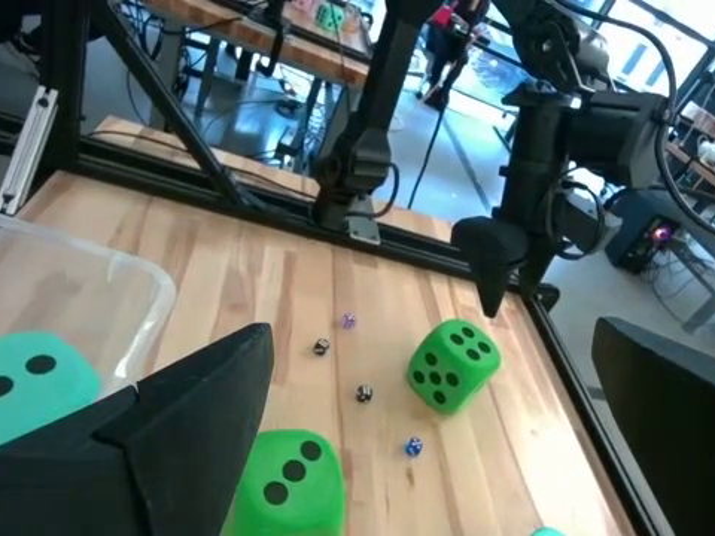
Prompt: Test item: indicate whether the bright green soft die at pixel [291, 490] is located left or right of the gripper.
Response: left

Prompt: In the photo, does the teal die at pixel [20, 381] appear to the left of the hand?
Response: Yes

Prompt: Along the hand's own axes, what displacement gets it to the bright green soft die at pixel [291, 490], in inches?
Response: 3 left, then 8 down, then 7 forward

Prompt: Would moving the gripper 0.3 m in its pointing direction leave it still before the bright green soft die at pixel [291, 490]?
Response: No

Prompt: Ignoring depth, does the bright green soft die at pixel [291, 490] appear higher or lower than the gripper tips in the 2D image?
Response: Lower

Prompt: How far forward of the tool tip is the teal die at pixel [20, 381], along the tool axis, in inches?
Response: 7

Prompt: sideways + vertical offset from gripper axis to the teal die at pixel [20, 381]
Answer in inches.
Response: 10 left, then 5 down

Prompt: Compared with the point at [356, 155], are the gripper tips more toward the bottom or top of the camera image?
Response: Bottom

